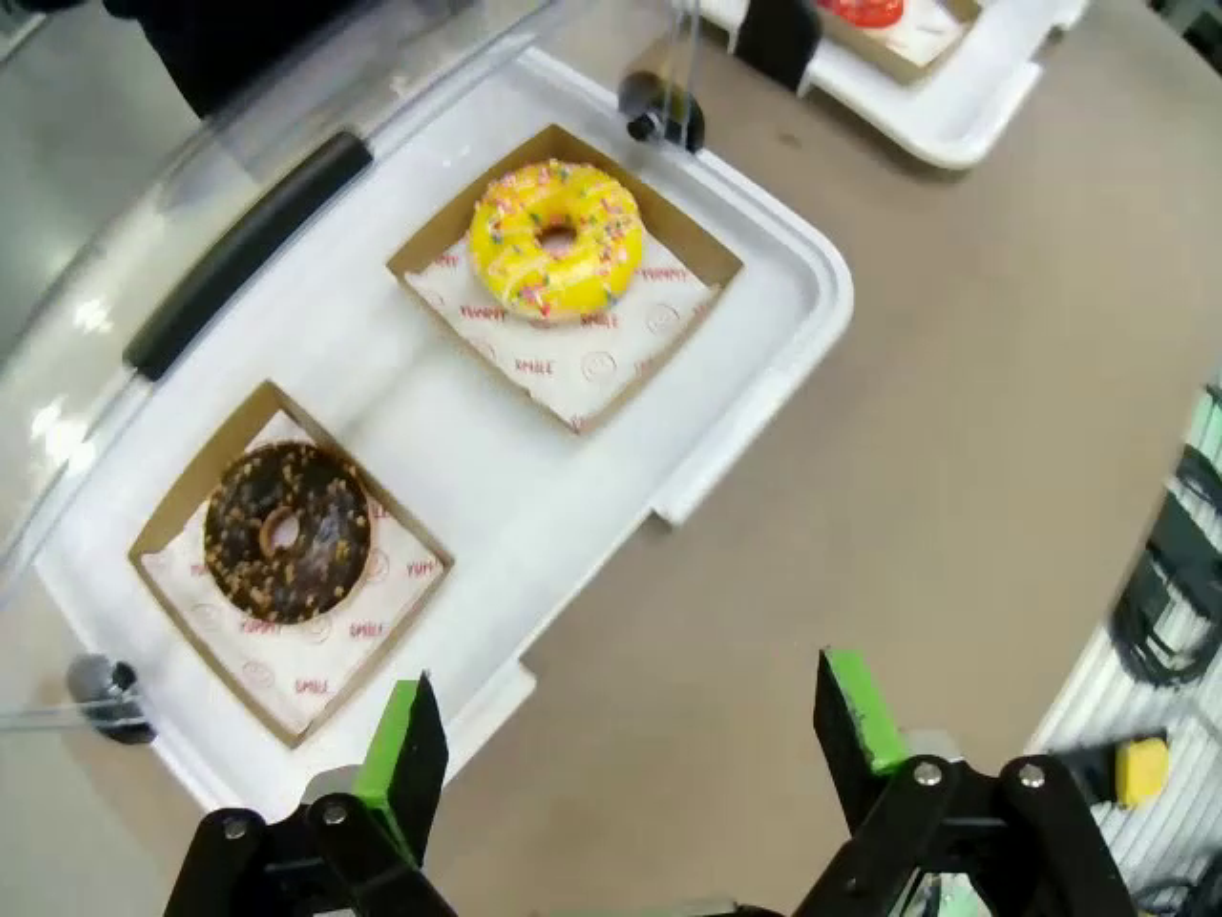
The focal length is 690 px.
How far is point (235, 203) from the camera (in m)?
0.18
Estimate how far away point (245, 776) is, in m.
0.30
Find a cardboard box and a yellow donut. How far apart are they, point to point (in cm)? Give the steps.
Cardboard box: at (252, 415), depth ≈ 33.2 cm
Yellow donut: at (537, 199), depth ≈ 34.7 cm
Offset across the image ≈ 18.9 cm
Depth offset = 34.7 - 33.2 = 1.5 cm
Distance = sqrt(offset across the image^2 + depth offset^2) = sqrt(18.9^2 + 1.5^2) = 19.0 cm
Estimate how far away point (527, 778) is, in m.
0.32
